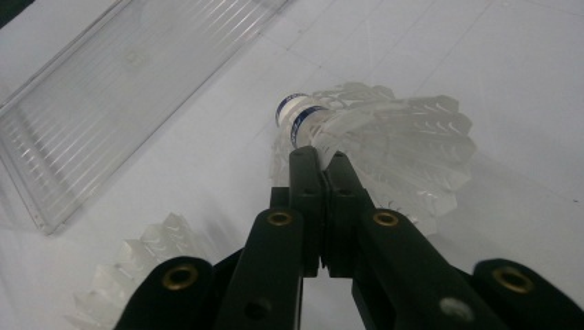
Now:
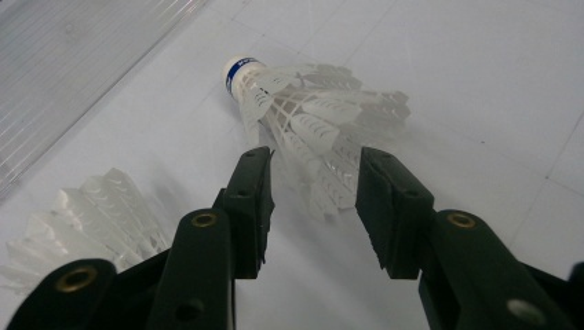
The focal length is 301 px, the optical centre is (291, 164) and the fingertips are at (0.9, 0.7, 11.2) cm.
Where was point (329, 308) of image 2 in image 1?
out of view
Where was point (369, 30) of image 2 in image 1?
[437, 64]
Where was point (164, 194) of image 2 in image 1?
[216, 232]
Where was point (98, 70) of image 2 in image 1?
[157, 99]
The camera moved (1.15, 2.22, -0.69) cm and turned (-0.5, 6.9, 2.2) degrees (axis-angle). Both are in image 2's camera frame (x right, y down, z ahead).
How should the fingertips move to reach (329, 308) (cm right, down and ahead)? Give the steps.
Match in image 1: out of view, so can't triangulate
Depth ≈ 13.7 cm
Right of the camera = (x - centre x) * depth / focal length = (329 - 291) * 13.7 / 301 = 1.7 cm
Down from the camera = (y - centre y) * depth / focal length = (308 - 164) * 13.7 / 301 = 6.6 cm
From the fingertips = (right, down, depth) - fingertips = (1.7, 6.6, 13.7) - (0.9, 0.7, 11.2) = (0.8, 5.9, 2.5) cm
Between the fingers? no
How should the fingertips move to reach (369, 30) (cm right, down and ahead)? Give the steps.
Match in image 1: (437, 64)
Lens distortion: small
Without the rotation = (437, 64) rotated by (0.5, -6.9, -2.2) degrees = (391, 61)
Parallax in y = 61 - 30 = 31 px
Pixels from centre = 61 - 164 = -103 px
Depth = (focal length * move down - pixels from centre * move ahead) / parallax = (301 * 2.22 - (-103) * (-0.69)) / 31 = (668.22 - 71.07) / 31 = 597.15 / 31 = 19.3 cm
Right of the camera = (x - centre x) * depth / focal length = (369 - 291) * 19.3 / 301 = 5.0 cm
Down from the camera = (y - centre y) * depth / focal length = (30 - 164) * 19.3 / 301 = -8.6 cm
From the fingertips = (right, down, depth) - fingertips = (5.0, -8.6, 19.3) - (0.9, 0.7, 11.2) = (4.1, -9.3, 8.1) cm
Between the fingers? no
